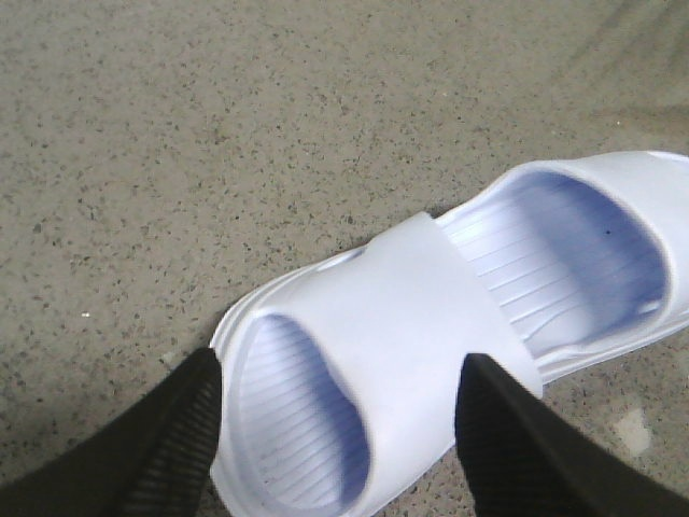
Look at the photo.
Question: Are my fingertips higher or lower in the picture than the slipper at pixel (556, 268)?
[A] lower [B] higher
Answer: A

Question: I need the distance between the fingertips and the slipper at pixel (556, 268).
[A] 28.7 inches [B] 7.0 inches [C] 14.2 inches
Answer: B

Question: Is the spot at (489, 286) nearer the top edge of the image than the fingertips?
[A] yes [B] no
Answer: A

